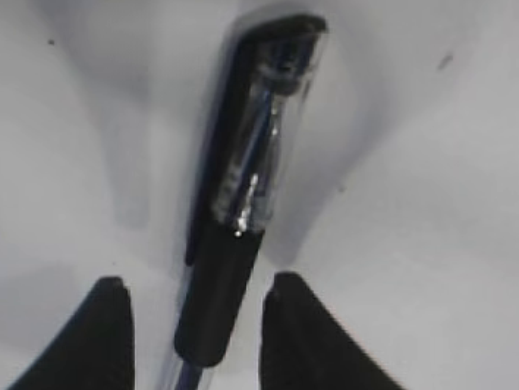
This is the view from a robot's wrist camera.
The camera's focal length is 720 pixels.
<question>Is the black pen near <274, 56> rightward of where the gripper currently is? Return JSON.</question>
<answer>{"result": true}</answer>
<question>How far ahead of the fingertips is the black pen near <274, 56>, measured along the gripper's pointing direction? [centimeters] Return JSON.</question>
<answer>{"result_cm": 0.5}</answer>
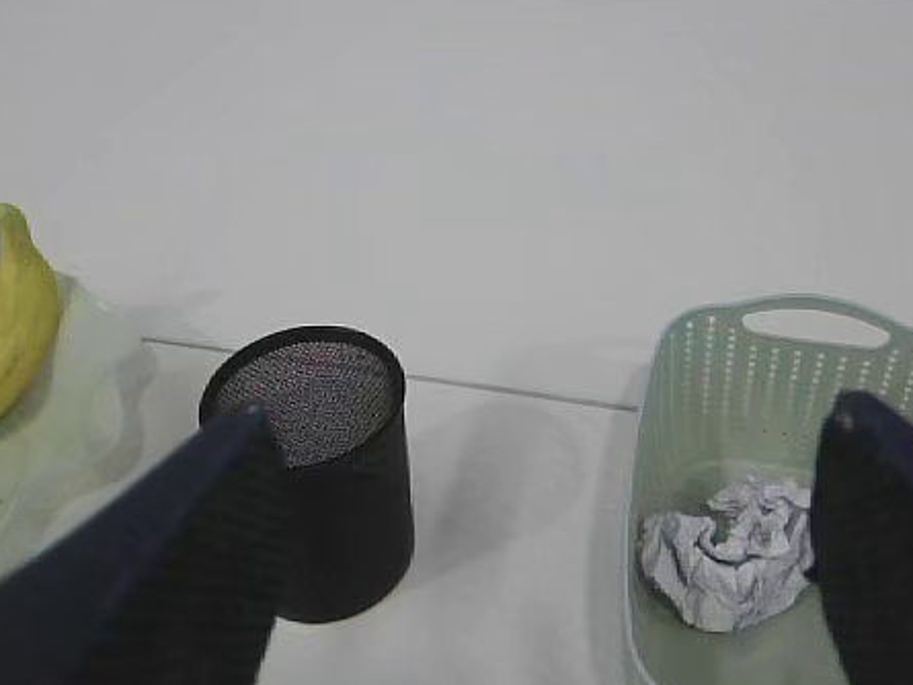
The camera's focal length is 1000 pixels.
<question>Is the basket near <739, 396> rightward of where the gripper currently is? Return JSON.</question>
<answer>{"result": true}</answer>
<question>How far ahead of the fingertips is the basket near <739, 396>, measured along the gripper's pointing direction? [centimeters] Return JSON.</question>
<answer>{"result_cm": 32.2}</answer>
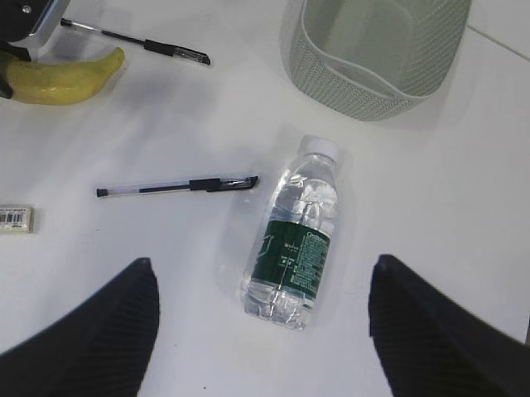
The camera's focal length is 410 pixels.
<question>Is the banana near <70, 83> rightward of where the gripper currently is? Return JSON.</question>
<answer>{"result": false}</answer>
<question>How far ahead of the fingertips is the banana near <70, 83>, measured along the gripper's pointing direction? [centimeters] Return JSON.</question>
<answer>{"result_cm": 27.8}</answer>
